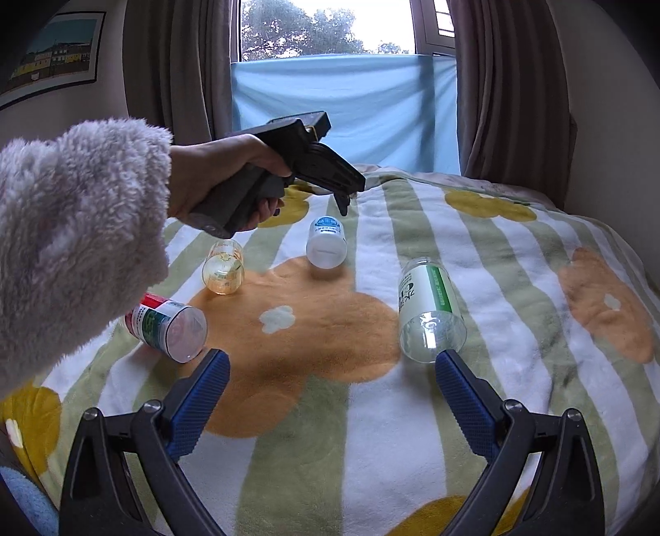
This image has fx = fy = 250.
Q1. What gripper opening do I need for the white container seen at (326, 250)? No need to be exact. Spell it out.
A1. Fifty-four millimetres

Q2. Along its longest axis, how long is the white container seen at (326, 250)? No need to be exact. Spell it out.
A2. Seventy-seven millimetres

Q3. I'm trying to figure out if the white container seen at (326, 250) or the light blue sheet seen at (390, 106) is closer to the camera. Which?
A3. The white container

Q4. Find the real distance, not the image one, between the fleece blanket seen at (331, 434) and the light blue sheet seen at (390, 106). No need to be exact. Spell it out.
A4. One thousand one hundred seventy-five millimetres

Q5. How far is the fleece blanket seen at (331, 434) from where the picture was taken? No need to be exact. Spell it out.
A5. One hundred seventy millimetres

